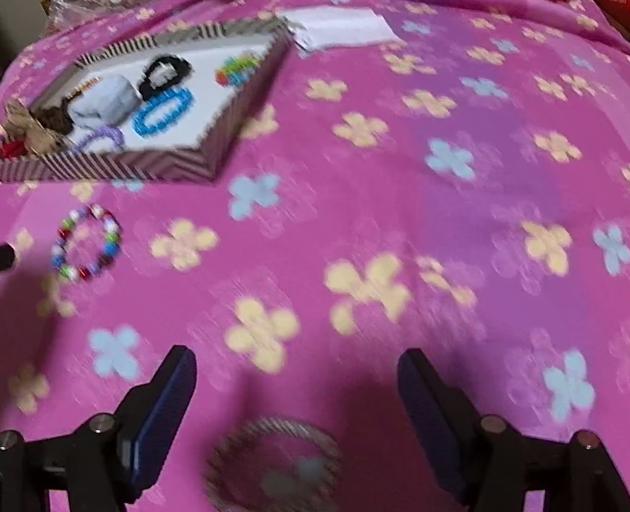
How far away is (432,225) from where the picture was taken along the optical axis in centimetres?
20.4

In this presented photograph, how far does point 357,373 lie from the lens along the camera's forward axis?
0.163m

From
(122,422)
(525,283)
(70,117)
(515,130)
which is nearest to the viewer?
(122,422)

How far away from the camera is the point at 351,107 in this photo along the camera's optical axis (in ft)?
0.894

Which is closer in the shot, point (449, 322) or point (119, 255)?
point (449, 322)

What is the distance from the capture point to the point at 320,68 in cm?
31.3

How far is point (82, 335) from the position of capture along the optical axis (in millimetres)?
187

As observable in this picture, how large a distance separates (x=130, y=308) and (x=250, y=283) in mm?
79

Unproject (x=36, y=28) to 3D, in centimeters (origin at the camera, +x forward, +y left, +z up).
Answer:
(101.2, 129.8, 110.1)

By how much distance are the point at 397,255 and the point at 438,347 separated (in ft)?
0.187

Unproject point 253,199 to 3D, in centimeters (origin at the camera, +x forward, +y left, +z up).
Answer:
(22.8, 4.0, 3.7)

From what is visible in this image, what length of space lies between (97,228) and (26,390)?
13.4 cm

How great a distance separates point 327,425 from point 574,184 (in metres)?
0.242

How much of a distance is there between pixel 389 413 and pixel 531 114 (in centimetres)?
28.0

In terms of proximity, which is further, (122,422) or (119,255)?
(119,255)

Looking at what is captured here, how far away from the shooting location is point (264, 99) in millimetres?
287

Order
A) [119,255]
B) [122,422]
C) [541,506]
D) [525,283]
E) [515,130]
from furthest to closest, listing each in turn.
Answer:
[515,130]
[119,255]
[525,283]
[541,506]
[122,422]

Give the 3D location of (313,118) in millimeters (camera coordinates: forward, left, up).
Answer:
(269, 0, 110)

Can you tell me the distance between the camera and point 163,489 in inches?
5.41

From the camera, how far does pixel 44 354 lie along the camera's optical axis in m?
0.181

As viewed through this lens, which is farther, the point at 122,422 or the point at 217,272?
the point at 217,272

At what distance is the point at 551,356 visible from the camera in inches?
6.02

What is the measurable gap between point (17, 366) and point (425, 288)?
0.911 feet
